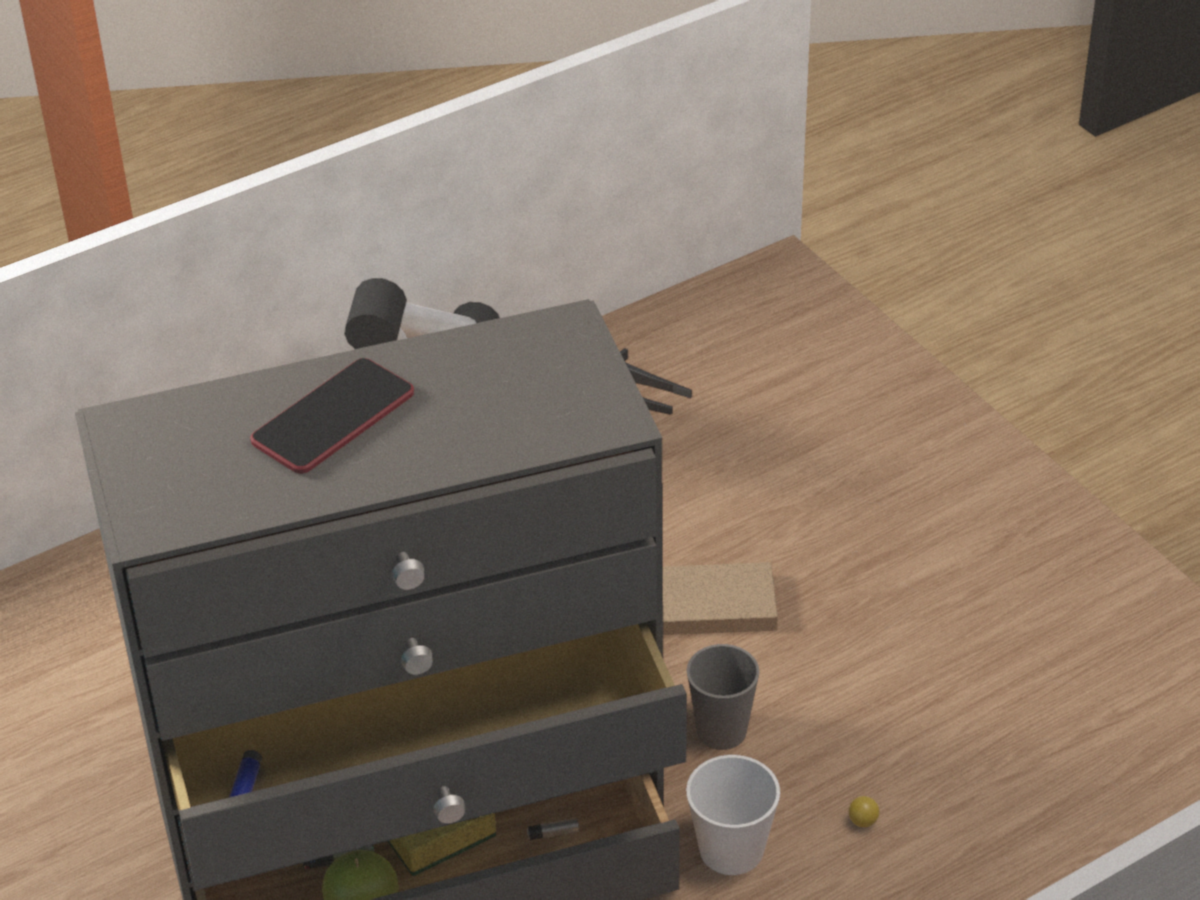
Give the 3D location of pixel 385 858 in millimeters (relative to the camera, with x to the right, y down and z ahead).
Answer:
(-212, 403, 2477)

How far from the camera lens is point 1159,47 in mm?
4799

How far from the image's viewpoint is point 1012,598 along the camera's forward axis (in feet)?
8.969

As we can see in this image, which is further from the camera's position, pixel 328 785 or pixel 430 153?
pixel 430 153

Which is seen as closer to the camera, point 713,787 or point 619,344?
point 713,787

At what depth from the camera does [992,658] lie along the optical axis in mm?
2669

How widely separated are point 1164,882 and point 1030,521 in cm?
69.4

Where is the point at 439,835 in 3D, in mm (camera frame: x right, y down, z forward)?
(-156, 376, 2447)

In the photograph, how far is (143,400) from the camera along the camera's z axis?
219.1 centimetres

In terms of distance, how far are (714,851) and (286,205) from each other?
2.768ft

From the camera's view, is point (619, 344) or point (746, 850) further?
point (619, 344)

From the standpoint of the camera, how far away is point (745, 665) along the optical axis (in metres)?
2.565

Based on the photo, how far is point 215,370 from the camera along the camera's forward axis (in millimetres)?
2802

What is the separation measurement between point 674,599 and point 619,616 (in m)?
0.460

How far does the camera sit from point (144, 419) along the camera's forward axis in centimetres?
217.2

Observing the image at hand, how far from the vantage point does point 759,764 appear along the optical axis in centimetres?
245.1

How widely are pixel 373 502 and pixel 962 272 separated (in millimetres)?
2635

